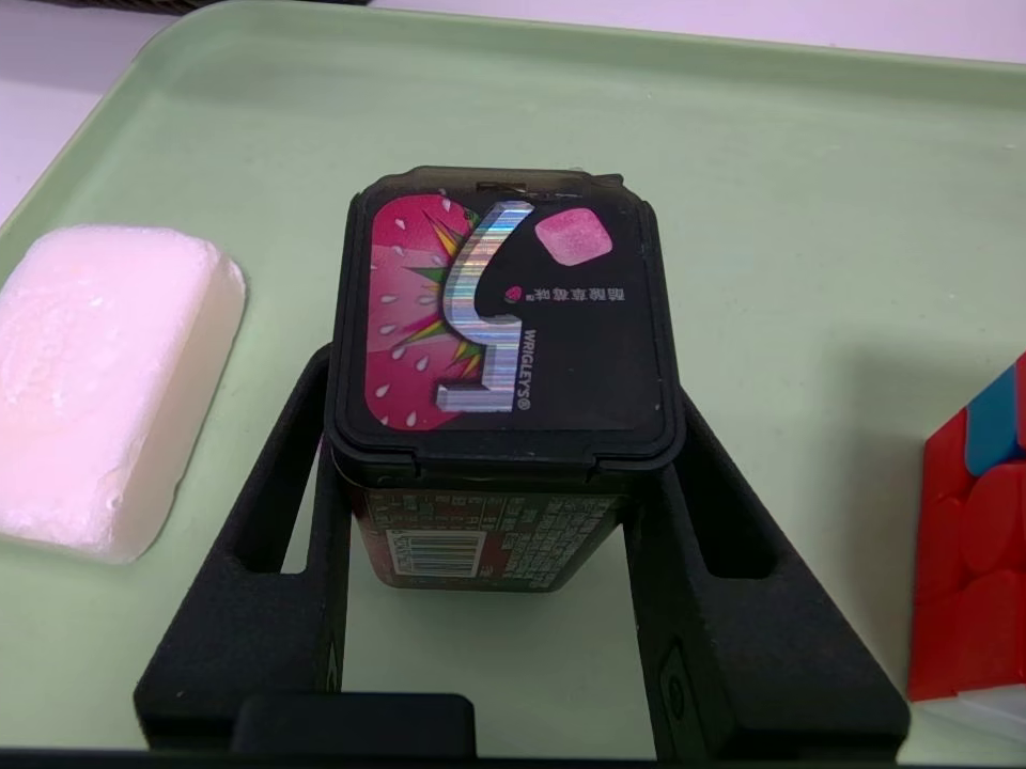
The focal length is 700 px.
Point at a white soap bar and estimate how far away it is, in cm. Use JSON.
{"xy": [80, 386], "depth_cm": 16.4}
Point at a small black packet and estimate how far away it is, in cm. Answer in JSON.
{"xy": [502, 322], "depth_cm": 9.6}
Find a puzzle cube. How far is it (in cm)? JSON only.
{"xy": [1010, 513], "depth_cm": 10.8}
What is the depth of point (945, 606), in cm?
12.1
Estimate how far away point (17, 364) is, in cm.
17.0
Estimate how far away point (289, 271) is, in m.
0.20
